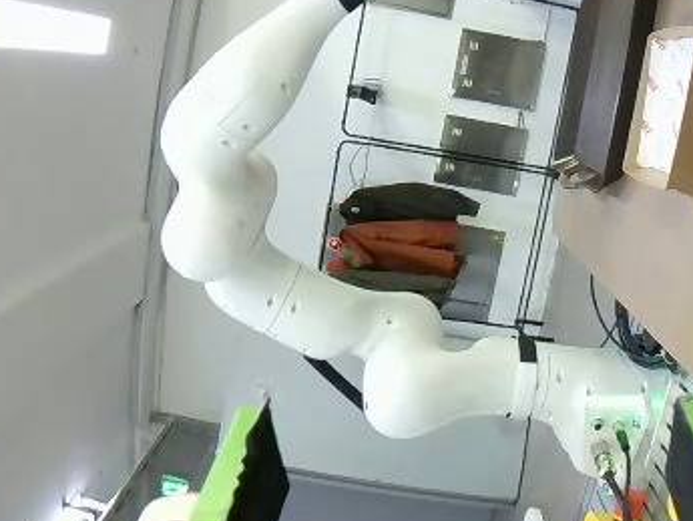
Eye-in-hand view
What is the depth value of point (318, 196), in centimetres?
roughly 440.3 centimetres
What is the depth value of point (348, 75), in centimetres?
roughly 429.3 centimetres
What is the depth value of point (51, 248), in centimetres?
roughly 313.2 centimetres
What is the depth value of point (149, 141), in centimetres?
roughly 405.2 centimetres
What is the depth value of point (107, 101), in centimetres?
roughly 345.5 centimetres
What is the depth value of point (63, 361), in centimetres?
roughly 337.4 centimetres
